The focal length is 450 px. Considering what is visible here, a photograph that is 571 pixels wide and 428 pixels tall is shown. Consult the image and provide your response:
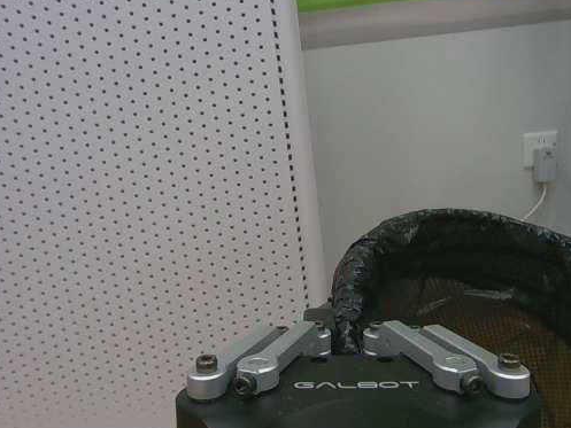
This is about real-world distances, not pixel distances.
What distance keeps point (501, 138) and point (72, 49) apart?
94.3 centimetres

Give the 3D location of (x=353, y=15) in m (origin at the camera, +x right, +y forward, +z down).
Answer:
(0.160, 1.048, -0.467)

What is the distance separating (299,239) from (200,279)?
146 millimetres

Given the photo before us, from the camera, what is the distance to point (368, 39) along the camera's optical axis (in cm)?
105.6

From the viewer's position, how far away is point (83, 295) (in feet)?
2.10

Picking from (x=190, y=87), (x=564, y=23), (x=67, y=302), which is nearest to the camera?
(x=190, y=87)

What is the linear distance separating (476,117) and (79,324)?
95.0cm

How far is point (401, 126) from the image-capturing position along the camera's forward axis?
3.586ft

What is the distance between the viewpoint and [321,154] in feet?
3.66

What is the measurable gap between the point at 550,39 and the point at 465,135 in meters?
0.30

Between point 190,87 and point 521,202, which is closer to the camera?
point 190,87

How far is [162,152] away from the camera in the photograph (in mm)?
596

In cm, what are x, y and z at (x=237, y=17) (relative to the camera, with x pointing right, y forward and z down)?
(-5.9, 55.9, -24.2)

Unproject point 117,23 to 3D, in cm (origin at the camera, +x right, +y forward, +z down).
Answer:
(-20.5, 56.7, -23.4)

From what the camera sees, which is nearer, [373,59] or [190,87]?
[190,87]

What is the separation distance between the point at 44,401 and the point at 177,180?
0.39 m

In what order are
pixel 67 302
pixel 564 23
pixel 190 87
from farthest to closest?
pixel 564 23 > pixel 67 302 > pixel 190 87

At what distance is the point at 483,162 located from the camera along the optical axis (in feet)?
3.59

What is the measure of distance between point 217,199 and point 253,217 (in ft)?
0.17

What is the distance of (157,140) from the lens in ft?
1.95

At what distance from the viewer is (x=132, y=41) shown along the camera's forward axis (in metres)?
0.57

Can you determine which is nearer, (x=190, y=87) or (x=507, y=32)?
(x=190, y=87)

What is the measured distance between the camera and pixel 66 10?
1.861 ft
